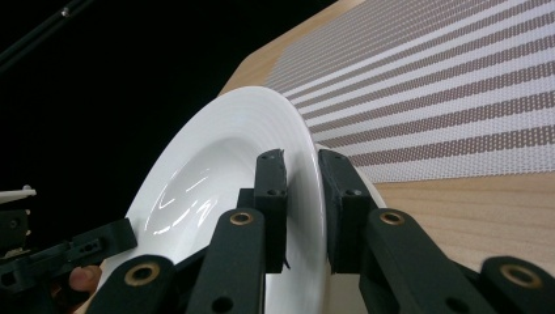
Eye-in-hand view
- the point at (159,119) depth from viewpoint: 1.165m
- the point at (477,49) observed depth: 0.192m
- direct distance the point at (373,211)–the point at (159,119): 1.216m
